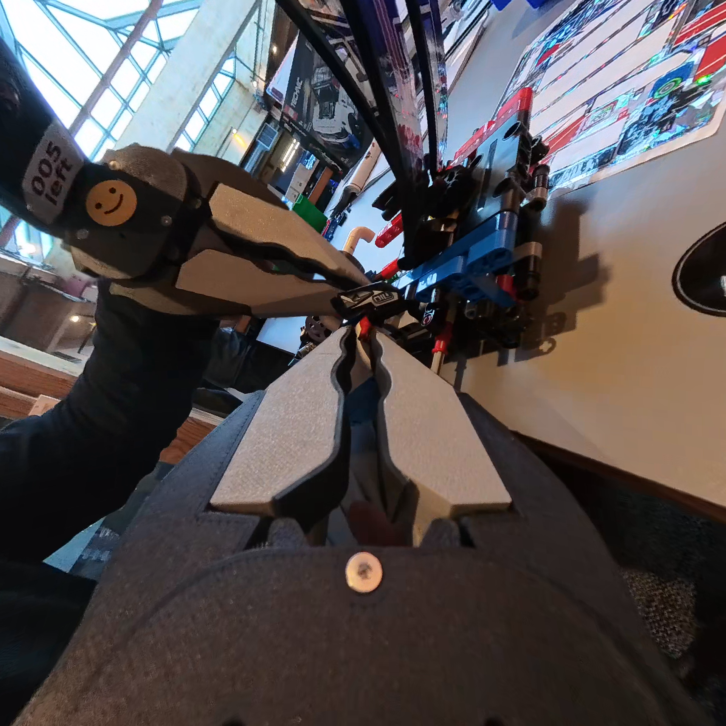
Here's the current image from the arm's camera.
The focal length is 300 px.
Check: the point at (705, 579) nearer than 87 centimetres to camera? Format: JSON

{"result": true}

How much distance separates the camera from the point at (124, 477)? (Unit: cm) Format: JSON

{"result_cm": 32.0}

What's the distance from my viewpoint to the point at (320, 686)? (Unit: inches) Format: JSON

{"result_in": 1.5}

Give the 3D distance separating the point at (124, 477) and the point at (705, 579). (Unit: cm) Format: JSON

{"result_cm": 83.4}

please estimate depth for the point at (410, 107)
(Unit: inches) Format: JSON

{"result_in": 3.7}

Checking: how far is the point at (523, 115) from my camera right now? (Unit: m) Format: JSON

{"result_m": 0.116}

